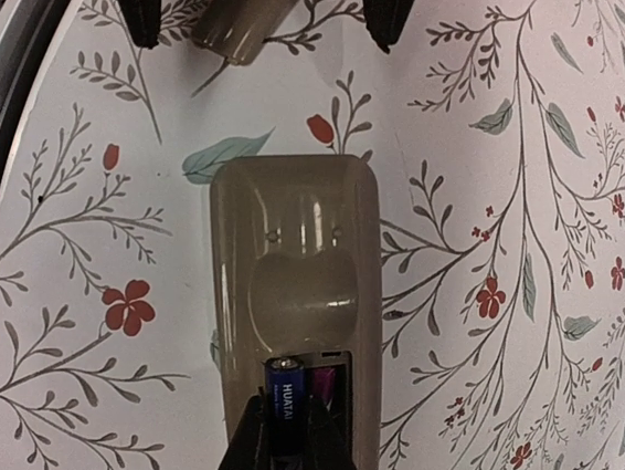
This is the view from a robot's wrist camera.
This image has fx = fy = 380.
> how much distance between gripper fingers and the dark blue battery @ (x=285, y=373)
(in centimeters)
1.7 cm
